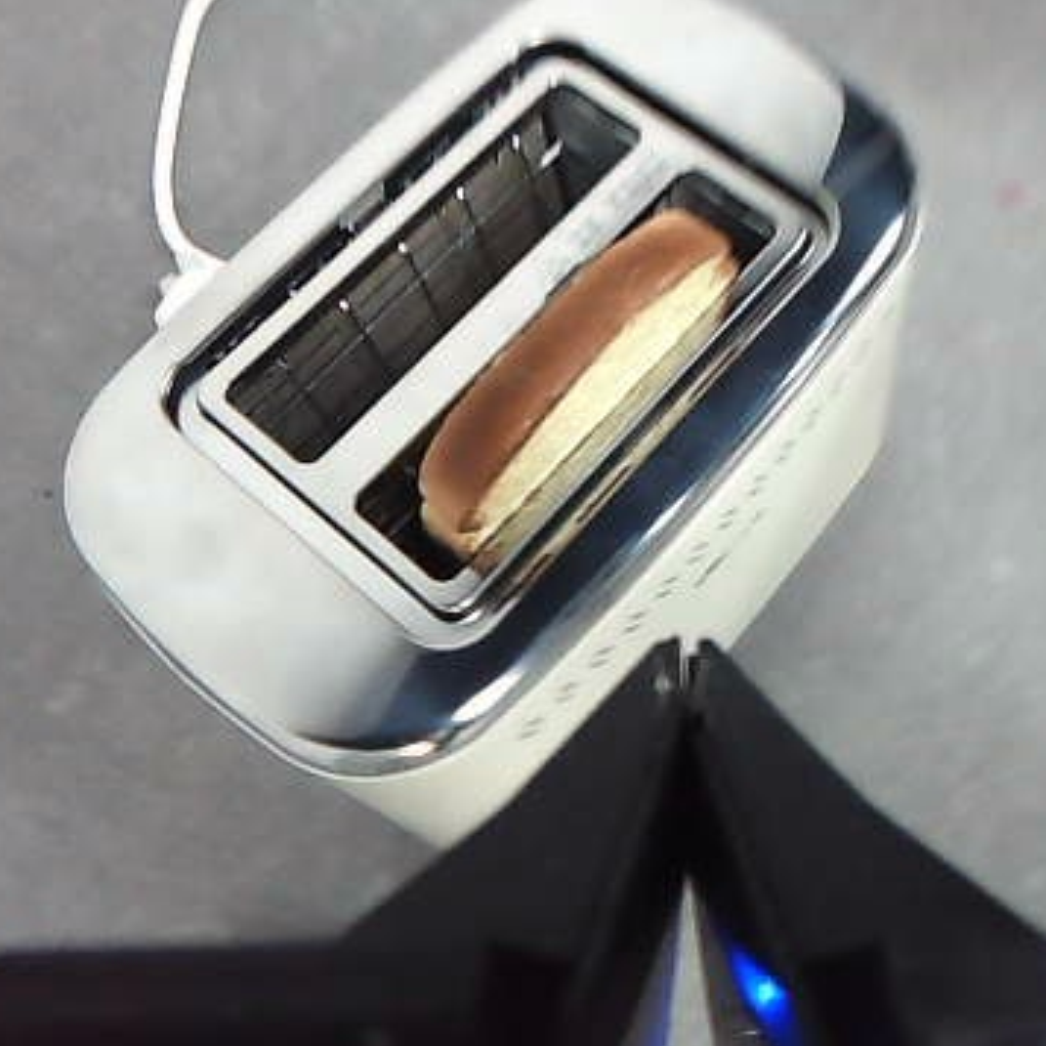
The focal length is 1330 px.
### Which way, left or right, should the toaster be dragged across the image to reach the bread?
right

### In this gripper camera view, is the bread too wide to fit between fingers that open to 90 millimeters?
no

